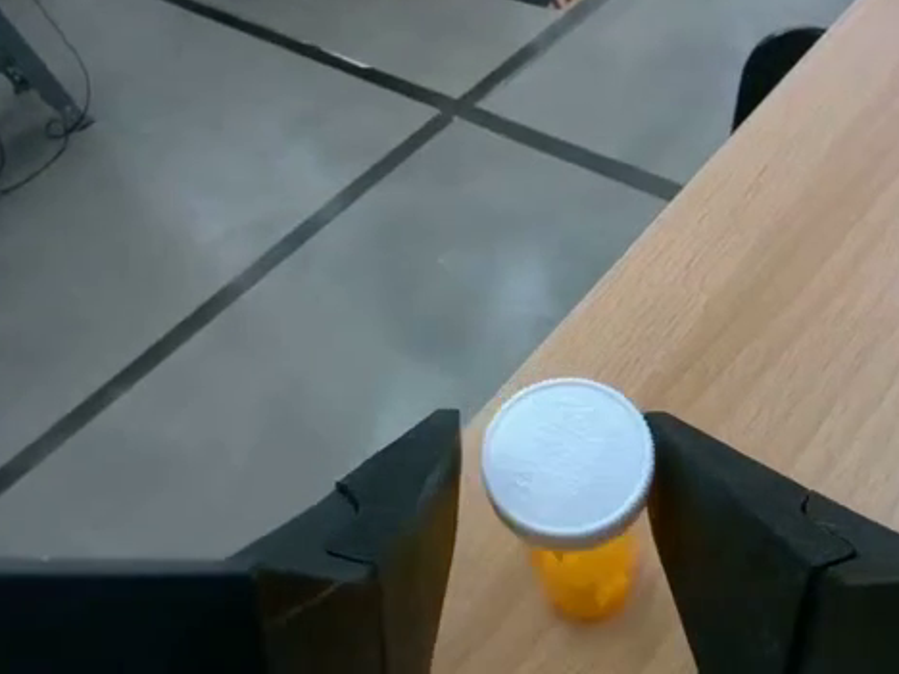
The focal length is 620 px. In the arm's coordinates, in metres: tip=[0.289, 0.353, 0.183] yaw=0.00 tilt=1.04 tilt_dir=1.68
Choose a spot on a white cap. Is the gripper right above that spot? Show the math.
White cap: pixel (563, 486)
Going straight down, the gripper lands at: (562, 442)
Error right in the picture ~ 0.001 m
Error up in the picture ~ -0.015 m
Picture right, in the arm's axes = (cos(yaw), sin(yaw)) = (cos(0.00), sin(0.00)) = (1.000, 0.000)
Picture up, in the arm's axes = (-sin(yaw), cos(yaw)) = (0.000, 1.000)
Move = error right * picture right + error up * picture up = 0.001 * (1.000, 0.000) + (-0.015) * (0.000, 1.000) = (0.001, -0.015) m
Goal = tip + move = (0.289, 0.353) + (0.001, -0.015) = (0.290, 0.338) m
Distance to move = sqrt(0.001**2 + (-0.015)**2) = 0.015 m
Lined up (within 0.02 m)? 0.015 < 0.02, so yes
